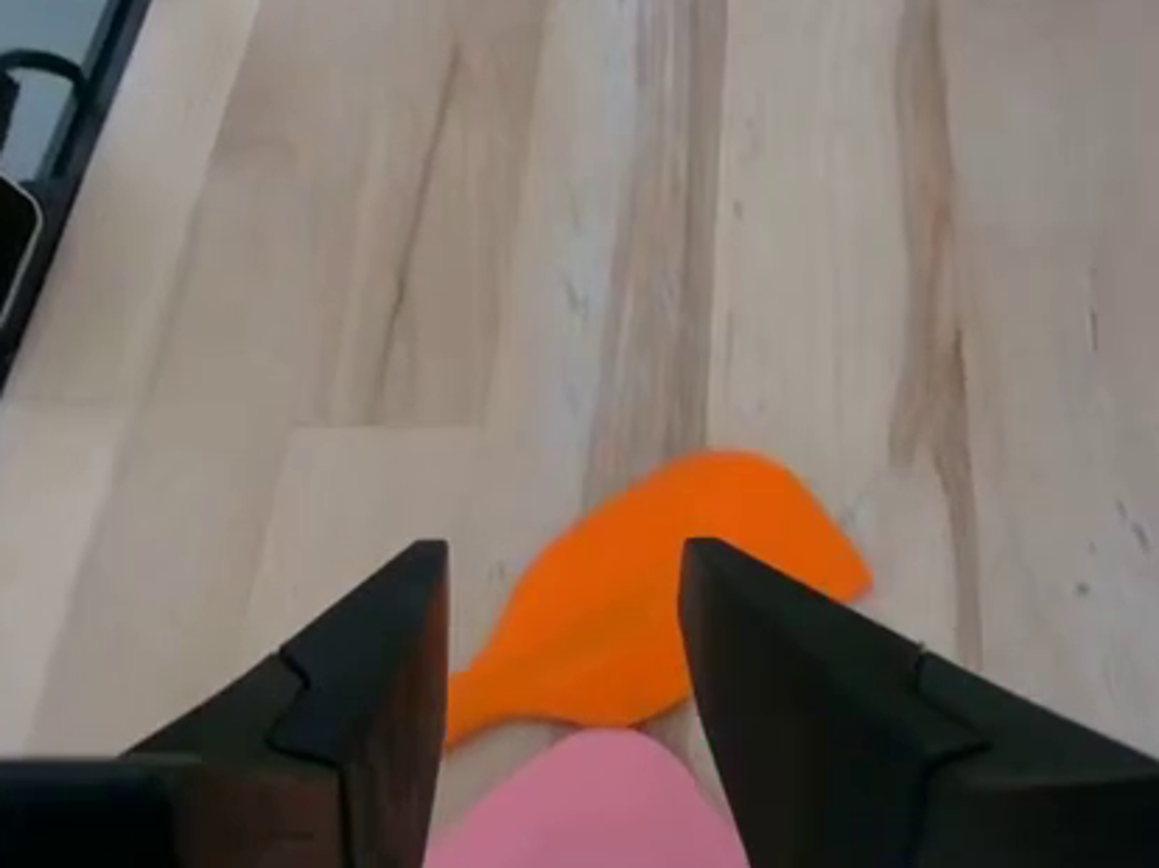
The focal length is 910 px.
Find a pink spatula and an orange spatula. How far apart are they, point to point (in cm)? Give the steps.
Pink spatula: pixel (597, 835), depth ≈ 15.5 cm
Orange spatula: pixel (578, 665), depth ≈ 16.9 cm
Difference in the image plane ≈ 2.6 cm
Depth difference = 16.9 − 15.5 = 1.4 cm
Straight-line distance = √(difference in the image plane² + depth difference²) = √(2.6² + 1.4²) = 3.0 cm
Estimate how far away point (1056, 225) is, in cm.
17.7
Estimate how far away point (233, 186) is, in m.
0.250
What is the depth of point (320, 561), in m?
0.195
